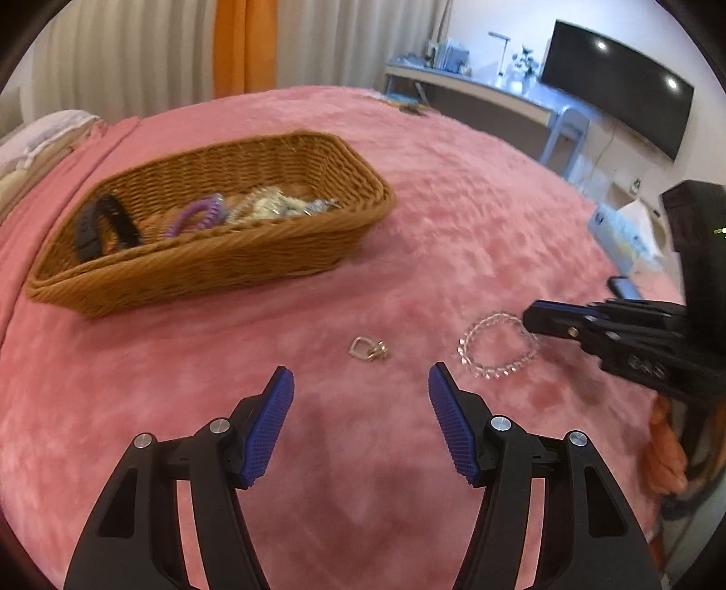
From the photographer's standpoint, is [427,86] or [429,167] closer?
[429,167]

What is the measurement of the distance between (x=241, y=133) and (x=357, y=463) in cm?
56.9

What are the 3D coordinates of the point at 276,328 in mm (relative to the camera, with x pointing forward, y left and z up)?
(165, 53, -17)

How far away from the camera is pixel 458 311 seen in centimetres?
19.0

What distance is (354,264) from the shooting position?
0.209 meters

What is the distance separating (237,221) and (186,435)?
15.5 centimetres

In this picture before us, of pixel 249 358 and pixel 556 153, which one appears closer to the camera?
pixel 249 358

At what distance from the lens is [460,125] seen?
72.3 centimetres

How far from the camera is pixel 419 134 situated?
518mm

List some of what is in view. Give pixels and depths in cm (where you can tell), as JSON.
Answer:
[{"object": "wicker basket", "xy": [272, 253], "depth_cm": 15.7}, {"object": "clear bead bracelet", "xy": [494, 347]}, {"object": "small silver ring", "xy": [367, 349]}, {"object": "black band", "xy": [102, 226]}, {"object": "purple coil tie", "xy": [199, 218]}]

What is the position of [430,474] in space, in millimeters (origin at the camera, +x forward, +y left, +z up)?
(116, -34, -85)

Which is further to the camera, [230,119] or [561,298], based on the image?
[230,119]

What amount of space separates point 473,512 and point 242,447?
11.4 centimetres

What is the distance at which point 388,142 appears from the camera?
43.2cm

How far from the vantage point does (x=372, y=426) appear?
131 millimetres

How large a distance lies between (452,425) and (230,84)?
2.026 m

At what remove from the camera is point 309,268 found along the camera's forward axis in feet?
0.622

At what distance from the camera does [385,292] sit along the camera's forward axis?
7.63 inches
